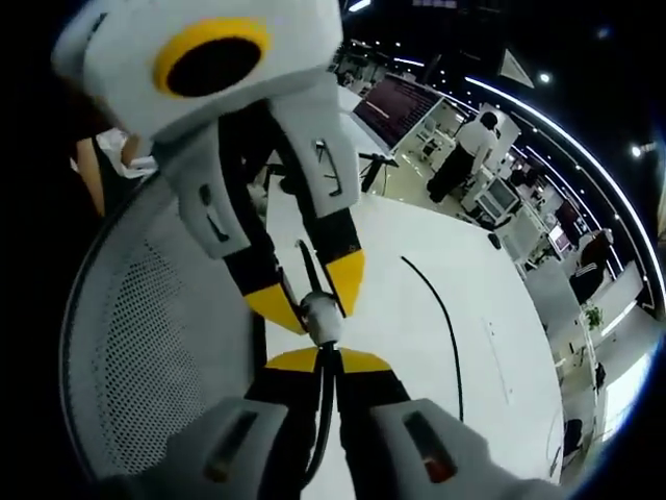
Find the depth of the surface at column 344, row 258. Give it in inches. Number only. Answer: 4.0
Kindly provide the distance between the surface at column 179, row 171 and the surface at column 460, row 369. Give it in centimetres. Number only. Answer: 53.1
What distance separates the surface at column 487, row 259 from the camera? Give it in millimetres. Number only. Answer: 735
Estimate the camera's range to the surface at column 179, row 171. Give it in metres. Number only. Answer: 0.067
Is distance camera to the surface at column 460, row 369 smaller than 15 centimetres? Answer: no
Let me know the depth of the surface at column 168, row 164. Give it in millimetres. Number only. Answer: 64
